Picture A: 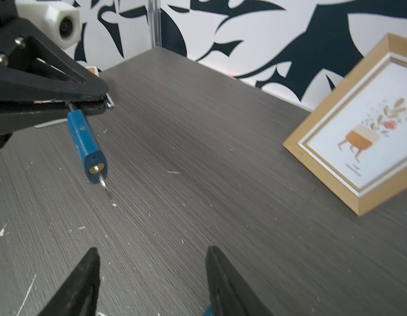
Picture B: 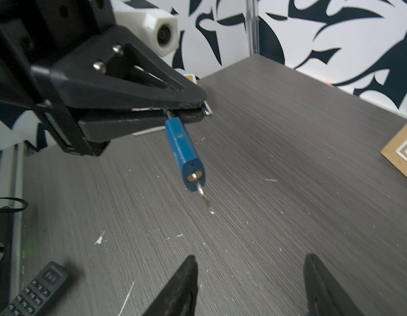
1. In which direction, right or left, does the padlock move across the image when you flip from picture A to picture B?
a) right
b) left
a
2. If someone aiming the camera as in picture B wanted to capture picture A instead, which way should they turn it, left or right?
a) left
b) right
b
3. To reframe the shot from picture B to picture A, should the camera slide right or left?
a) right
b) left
a
